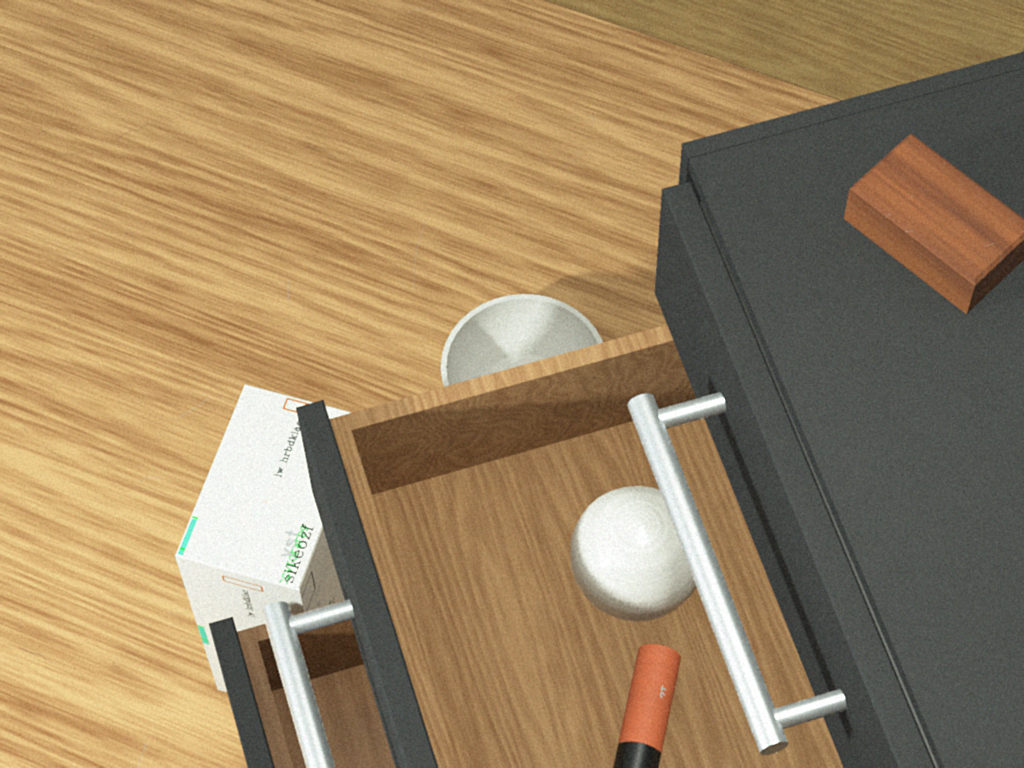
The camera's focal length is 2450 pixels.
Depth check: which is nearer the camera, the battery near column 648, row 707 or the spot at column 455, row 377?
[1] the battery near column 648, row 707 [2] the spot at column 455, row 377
[1]

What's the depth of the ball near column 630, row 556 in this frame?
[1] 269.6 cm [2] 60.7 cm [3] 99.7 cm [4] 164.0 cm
[3]

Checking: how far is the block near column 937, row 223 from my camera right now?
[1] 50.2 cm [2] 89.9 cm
[2]

